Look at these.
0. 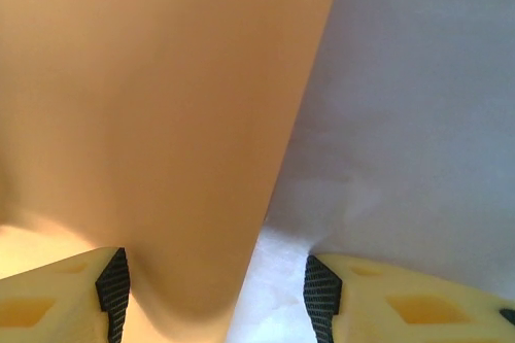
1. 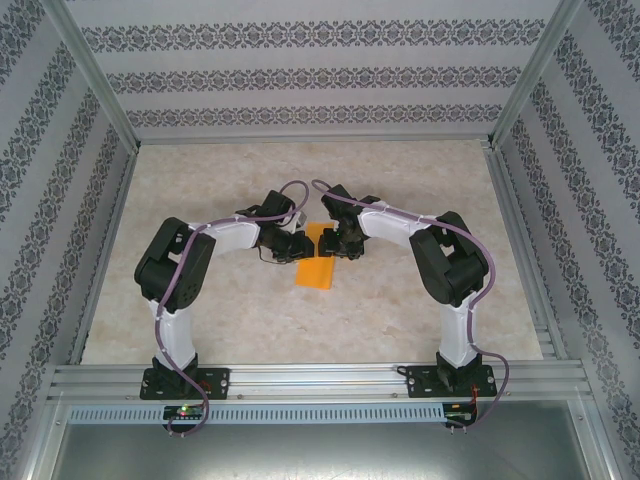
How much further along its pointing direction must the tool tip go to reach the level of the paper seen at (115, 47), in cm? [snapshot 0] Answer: 1.3 cm forward.
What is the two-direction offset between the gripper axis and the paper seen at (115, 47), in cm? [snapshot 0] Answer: 2.2 cm to the left and 4.8 cm up in the gripper's own frame.
